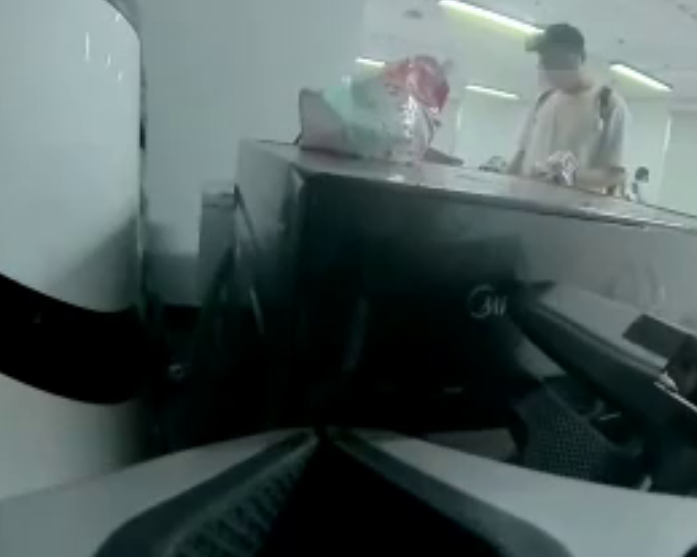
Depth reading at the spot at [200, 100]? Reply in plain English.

139.3 centimetres.

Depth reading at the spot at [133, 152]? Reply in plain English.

36.5 centimetres.

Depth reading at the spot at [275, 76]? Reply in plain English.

145.9 centimetres.

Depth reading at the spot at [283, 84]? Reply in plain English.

148.2 centimetres.

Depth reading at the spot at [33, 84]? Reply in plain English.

23.0 centimetres.

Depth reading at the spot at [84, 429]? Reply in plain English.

33.6 centimetres.

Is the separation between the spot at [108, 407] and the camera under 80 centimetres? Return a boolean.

true

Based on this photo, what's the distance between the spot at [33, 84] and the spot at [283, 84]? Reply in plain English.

~139.9 centimetres

